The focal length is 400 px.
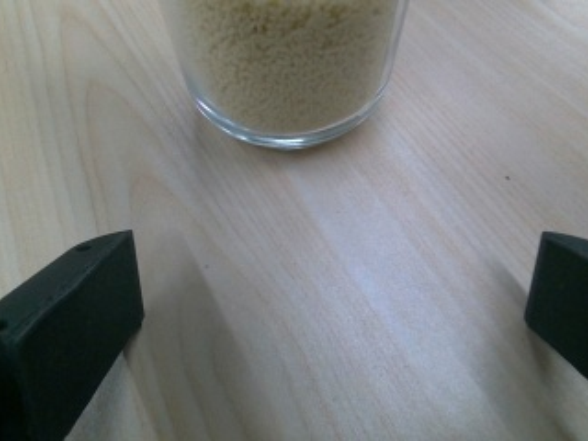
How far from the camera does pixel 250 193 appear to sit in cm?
12.8

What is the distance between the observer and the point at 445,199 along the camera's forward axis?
12.6 centimetres

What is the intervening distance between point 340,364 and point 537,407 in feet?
0.163

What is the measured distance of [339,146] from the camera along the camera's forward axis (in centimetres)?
13.6

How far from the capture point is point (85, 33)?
0.164 meters

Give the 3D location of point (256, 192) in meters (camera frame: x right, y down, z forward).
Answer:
(-0.012, -0.009, 0.129)

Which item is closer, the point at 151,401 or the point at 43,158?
the point at 151,401

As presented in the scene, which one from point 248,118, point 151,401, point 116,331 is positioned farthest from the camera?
point 248,118

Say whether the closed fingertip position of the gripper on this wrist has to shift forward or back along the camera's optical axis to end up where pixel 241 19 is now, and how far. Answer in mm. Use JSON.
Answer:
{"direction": "back", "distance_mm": 22}

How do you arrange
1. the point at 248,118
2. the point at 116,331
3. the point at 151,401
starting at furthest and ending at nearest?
the point at 248,118, the point at 151,401, the point at 116,331

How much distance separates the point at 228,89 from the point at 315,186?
4.0 centimetres

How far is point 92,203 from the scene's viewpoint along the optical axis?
0.127 m

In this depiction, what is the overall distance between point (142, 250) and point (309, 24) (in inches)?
3.09

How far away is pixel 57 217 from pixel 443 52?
152 mm

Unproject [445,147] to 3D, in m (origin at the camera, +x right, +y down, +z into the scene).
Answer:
(0.052, -0.025, 0.136)

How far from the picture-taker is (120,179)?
13.1 cm

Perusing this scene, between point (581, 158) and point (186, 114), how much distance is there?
0.450ft

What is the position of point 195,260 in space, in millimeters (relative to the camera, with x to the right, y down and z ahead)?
(-29, 12, 118)

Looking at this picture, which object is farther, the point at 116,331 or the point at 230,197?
the point at 230,197

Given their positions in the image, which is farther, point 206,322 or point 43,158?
point 43,158

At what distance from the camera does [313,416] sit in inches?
3.87

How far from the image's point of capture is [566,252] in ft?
0.238

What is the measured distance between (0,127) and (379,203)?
5.31 inches

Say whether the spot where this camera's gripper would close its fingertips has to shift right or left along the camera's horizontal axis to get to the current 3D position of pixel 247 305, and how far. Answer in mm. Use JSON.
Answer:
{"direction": "left", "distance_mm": 23}

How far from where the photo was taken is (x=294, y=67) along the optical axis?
0.102m

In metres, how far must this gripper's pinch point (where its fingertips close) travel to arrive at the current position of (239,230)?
0.028

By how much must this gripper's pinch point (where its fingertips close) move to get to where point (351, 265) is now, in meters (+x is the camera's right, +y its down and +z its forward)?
(0.007, 0.007, 0.004)
